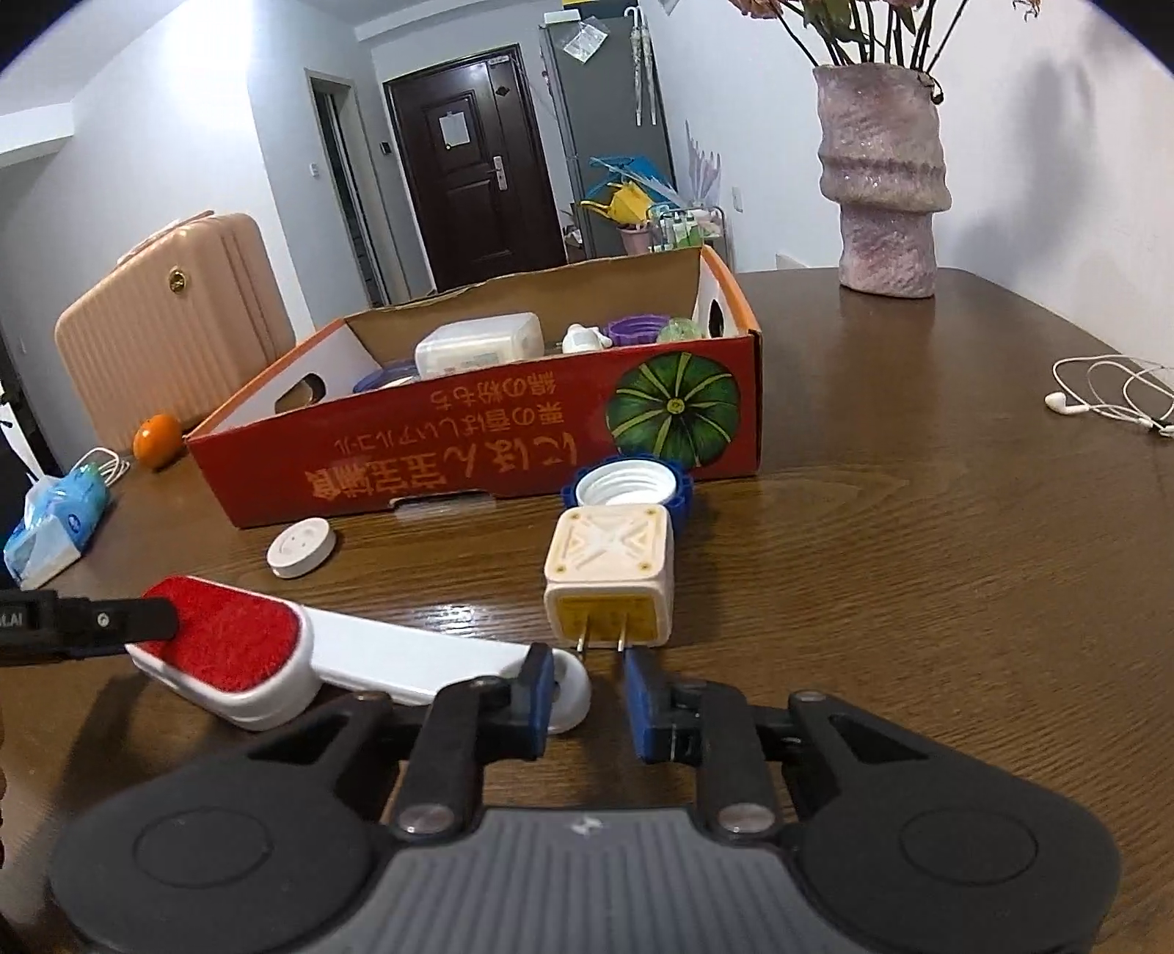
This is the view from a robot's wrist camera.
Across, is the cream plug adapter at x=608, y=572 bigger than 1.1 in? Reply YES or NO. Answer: YES.
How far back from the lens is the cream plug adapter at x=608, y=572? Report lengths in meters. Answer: Looks like 0.172 m.
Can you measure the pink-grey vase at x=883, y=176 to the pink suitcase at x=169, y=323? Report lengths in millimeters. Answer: Straight line: 746 mm.
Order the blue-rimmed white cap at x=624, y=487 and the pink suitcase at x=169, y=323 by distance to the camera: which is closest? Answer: The blue-rimmed white cap, it seems.
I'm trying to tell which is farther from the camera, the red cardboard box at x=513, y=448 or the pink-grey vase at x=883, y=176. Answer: It's the pink-grey vase.
